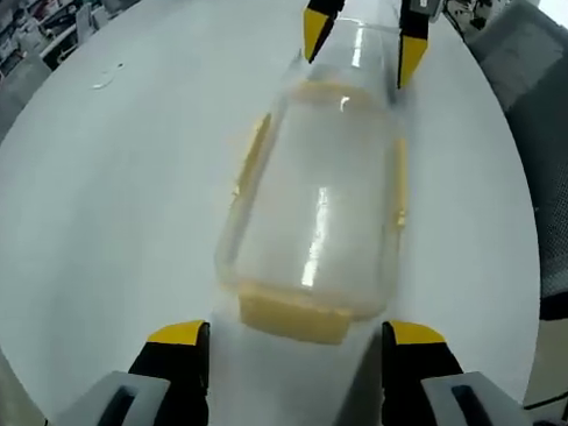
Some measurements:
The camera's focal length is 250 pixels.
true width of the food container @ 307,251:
12 cm.
